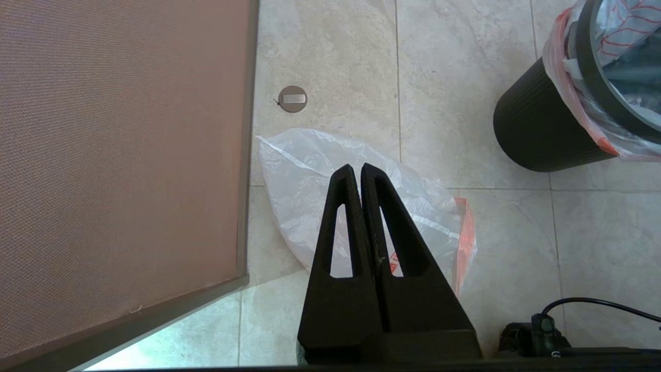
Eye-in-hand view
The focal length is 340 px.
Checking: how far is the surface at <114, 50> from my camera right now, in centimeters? Looks like 27.1 cm.
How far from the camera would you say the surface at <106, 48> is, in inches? Estimated at 10.3 in.
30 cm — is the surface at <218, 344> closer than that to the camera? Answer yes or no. no
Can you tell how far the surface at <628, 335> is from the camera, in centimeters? Depth: 63.6 cm.
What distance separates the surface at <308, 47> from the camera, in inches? Maybe 28.9 in.
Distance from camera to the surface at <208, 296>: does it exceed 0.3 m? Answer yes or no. yes
